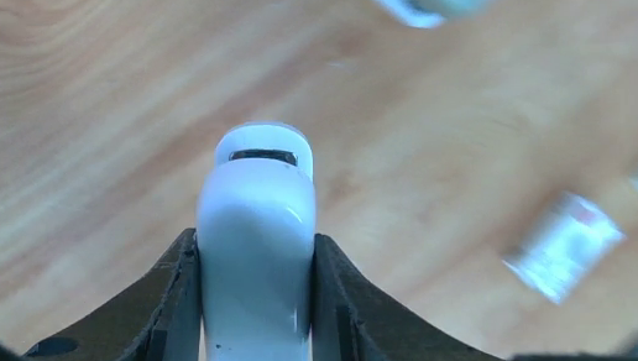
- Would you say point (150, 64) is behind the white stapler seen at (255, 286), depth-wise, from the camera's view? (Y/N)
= Y
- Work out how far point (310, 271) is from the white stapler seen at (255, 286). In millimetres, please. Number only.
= 14
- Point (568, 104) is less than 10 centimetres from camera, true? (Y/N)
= N
